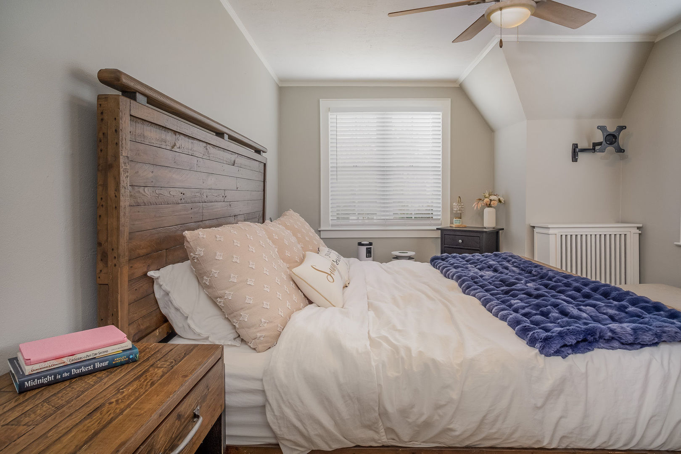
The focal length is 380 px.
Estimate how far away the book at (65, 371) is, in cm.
94.9
